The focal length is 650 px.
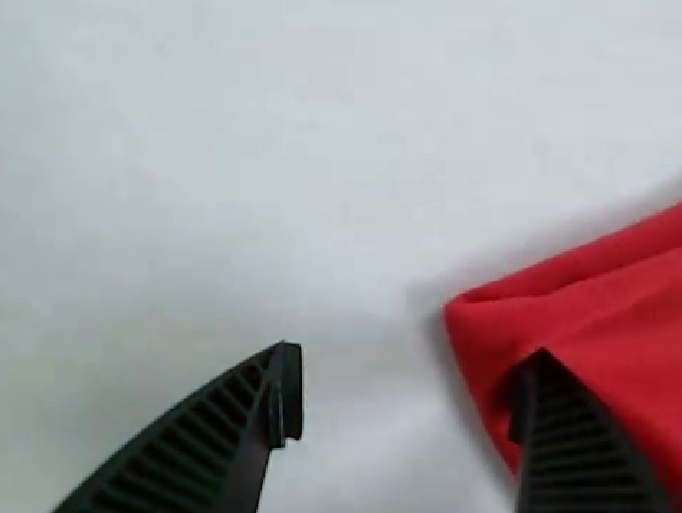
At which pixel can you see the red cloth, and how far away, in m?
(676, 356), 0.131 m

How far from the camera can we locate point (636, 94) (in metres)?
0.12

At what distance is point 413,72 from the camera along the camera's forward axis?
12.0cm

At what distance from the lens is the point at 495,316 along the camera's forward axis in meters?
0.13

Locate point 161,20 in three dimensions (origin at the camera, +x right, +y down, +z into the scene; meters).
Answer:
(-0.032, -0.042, 0.118)

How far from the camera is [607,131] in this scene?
122 mm

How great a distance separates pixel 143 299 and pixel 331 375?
0.138ft

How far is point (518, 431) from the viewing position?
0.376 ft

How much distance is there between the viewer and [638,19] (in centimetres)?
11.7

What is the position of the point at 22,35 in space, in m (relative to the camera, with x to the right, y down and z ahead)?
(-0.058, -0.040, 0.119)

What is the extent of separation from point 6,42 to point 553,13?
9.9cm

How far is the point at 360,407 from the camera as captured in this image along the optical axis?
13.8 centimetres

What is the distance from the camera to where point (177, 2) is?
0.12 m

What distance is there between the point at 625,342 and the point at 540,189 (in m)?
0.04
